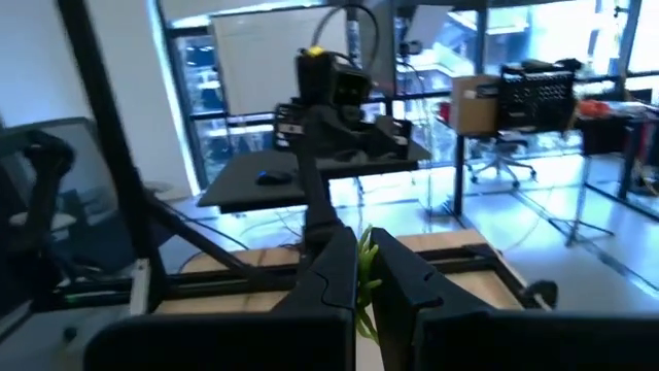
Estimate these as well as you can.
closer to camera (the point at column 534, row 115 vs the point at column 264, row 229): The point at column 534, row 115.
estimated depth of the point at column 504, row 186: 3.23 m.
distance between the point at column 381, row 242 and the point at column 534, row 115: 2.41 m.
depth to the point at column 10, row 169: 1.45 m.
